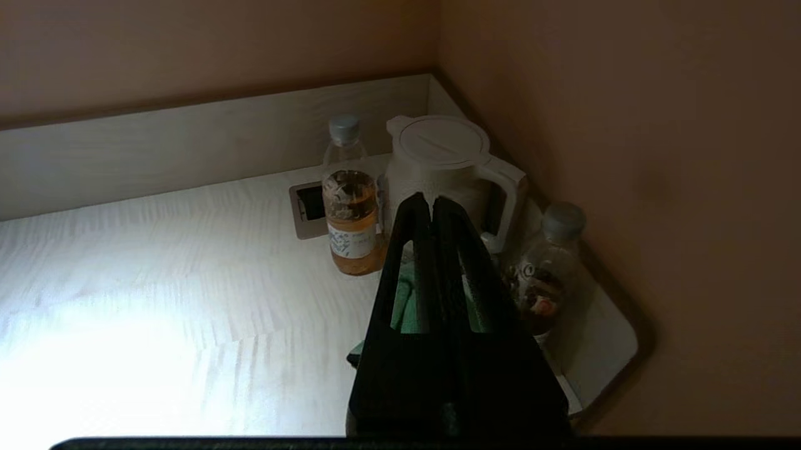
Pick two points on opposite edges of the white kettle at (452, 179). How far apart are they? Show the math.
Real span ≈ 16.4 cm
Opposite edges: (389, 164), (524, 197)
Apparent span = sqrt((524 - 389)^2 + (197 - 164)^2) = 139 px
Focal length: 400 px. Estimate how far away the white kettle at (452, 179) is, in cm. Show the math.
Distance = focal length * real span / apparent span = 400 * 16.4 / 139 = 47.2 cm
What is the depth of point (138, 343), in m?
0.49
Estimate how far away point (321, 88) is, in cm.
63.6
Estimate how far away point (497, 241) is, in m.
0.49
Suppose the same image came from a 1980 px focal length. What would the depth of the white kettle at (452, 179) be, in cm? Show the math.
Distance = focal length * real span / apparent span = 1980 * 16.4 / 139 = 233.6 cm
